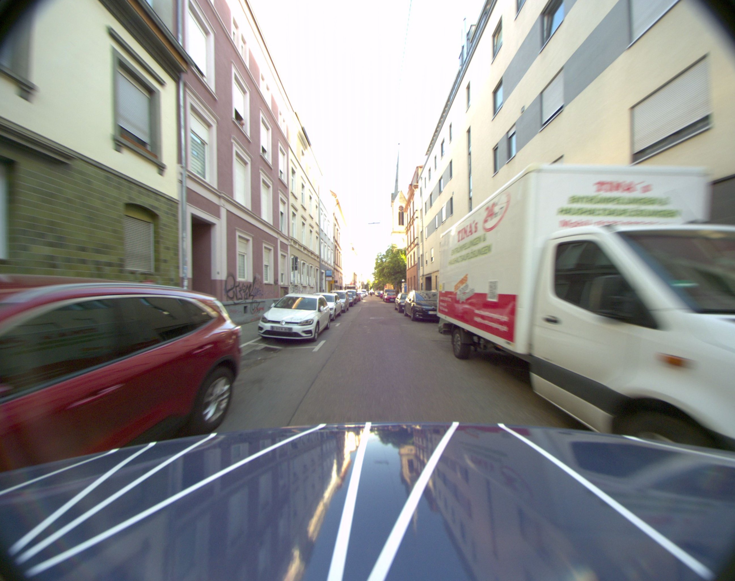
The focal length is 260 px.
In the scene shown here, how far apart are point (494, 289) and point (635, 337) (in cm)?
211

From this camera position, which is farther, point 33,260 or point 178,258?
point 178,258

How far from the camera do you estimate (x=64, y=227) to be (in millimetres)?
4776

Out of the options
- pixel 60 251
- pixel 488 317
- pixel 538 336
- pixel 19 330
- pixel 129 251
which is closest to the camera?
pixel 19 330

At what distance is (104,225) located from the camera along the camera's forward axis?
551cm

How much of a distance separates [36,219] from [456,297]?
25.8ft

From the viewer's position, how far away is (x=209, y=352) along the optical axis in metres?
2.88

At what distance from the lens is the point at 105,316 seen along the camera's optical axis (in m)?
1.90

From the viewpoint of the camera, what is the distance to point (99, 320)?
72.8 inches

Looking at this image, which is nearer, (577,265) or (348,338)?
(577,265)

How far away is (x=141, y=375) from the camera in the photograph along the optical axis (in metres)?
2.04

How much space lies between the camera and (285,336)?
741cm

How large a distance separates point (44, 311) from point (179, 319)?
989 millimetres

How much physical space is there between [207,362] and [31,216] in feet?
15.3

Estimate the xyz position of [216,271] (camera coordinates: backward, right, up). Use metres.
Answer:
(-9.48, -5.60, 0.80)

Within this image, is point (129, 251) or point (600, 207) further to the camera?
point (129, 251)

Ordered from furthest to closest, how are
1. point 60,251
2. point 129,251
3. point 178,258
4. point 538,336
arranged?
point 178,258 → point 129,251 → point 60,251 → point 538,336

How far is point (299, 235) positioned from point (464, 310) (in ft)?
58.0

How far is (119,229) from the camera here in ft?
19.2

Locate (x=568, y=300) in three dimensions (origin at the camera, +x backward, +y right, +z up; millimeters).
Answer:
(-2791, 2164, -71)

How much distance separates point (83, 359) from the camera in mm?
1668

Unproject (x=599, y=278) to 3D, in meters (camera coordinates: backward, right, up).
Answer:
(-2.44, 2.19, 0.14)

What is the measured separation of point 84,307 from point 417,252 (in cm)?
3435
